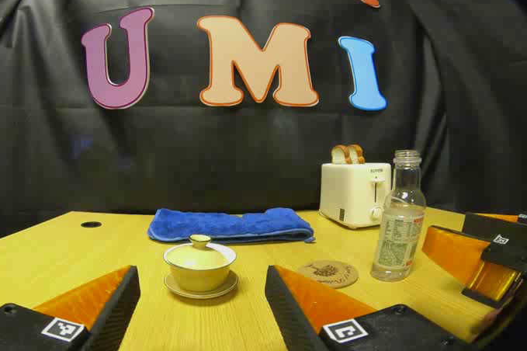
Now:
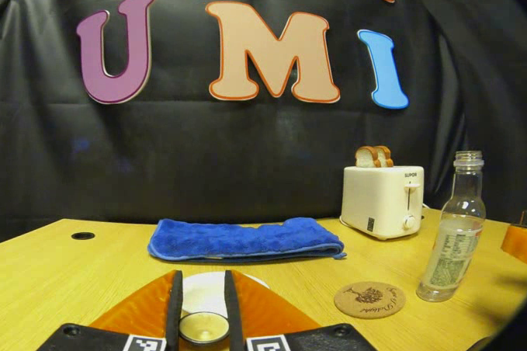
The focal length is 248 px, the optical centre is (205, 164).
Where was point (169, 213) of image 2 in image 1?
[167, 204]
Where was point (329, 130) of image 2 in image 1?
[309, 131]
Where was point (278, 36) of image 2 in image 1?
[262, 47]
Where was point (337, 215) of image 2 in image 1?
[317, 207]
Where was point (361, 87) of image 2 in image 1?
[340, 91]
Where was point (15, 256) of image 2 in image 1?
[33, 241]
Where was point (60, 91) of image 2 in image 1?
[68, 96]
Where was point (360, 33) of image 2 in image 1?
[341, 40]
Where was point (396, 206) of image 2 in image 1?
[364, 198]
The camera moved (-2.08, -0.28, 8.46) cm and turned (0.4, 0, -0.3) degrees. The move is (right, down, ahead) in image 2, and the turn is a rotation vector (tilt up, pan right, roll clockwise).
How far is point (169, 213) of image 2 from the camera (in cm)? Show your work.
Same point in image 1: (167, 204)
Lens distortion: too large to triangulate
Estimated depth ≈ 60.6 cm
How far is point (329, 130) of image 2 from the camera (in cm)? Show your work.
Same point in image 1: (309, 131)
Lens distortion: too large to triangulate
Estimated depth ≈ 57.6 cm
